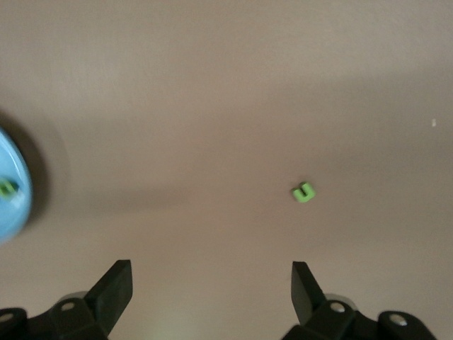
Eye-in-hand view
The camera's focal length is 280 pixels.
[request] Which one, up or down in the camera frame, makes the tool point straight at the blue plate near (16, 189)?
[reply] up
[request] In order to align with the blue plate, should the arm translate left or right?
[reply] left
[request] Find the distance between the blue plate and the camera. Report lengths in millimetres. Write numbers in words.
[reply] three hundred sixty-three millimetres
